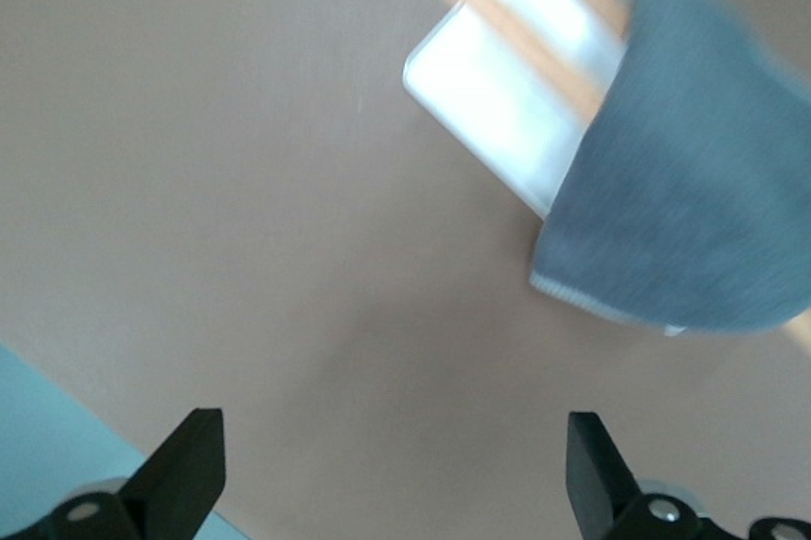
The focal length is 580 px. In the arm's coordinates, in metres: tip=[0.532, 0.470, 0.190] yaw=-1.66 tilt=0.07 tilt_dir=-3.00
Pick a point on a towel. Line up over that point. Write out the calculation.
Towel: at (720, 189)
Spot straight below the gripper: (414, 256)
Gap right in the image ≈ 0.124 m
Gap up in the image ≈ 0.054 m
Image right, in the arm's axes = (cos(yaw), sin(yaw)) = (cos(-1.66), sin(-1.66)) = (-0.089, -0.996)
Image up, in the arm's axes = (-sin(yaw), cos(yaw)) = (0.996, -0.089)
Move = gap right × image right + gap up × image up = 0.124 × (-0.089, -0.996) + 0.054 × (0.996, -0.089) = (0.043, -0.128) m
New position = tip + move = (0.532, 0.470) + (0.043, -0.128) = (0.575, 0.342) m
Distance to move = √(0.043² + (-0.128)²) = 0.135 m
Lined up already (within 0.02 m)? 0.135 ≥ 0.02, so no
